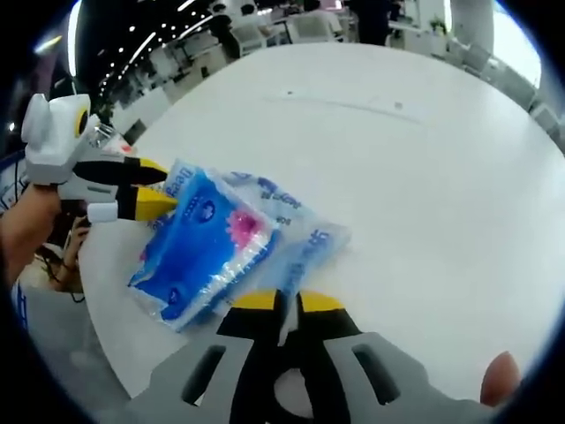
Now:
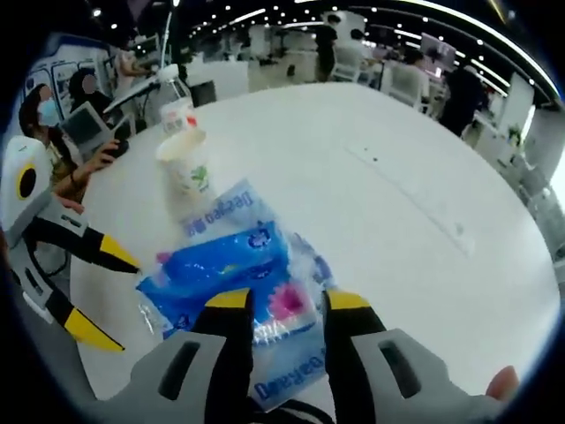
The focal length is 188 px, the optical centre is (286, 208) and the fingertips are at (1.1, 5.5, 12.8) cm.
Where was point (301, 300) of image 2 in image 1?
[255, 218]
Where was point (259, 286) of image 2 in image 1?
[213, 225]
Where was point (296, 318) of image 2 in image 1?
[258, 236]
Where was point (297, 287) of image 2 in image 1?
[246, 209]
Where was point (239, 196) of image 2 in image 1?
[179, 174]
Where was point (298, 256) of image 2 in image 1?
[241, 189]
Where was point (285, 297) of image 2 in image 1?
[240, 223]
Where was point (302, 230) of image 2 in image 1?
[243, 170]
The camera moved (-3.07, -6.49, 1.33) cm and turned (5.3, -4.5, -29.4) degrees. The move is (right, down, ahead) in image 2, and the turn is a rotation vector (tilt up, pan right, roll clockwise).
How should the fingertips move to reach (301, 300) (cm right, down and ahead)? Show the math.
In image 1: (255, 218)
Lens distortion: too large to triangulate
Depth ~ 14.0 cm
Right of the camera ~ 1.3 cm
Down from the camera ~ 7.5 cm
Offset = (right, down, depth) - fingertips = (1.3, 7.5, 14.0) - (1.1, 5.5, 12.8) = (0.2, 2.0, 1.2) cm
Between the fingers? no
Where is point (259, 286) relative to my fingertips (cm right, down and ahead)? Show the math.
In image 1: (213, 225)
Lens distortion: too large to triangulate
Depth ~ 14.1 cm
Right of the camera ~ -2.1 cm
Down from the camera ~ 6.3 cm
Offset = (right, down, depth) - fingertips = (-2.1, 6.3, 14.1) - (1.1, 5.5, 12.8) = (-3.2, 0.8, 1.3) cm
Between the fingers? maybe
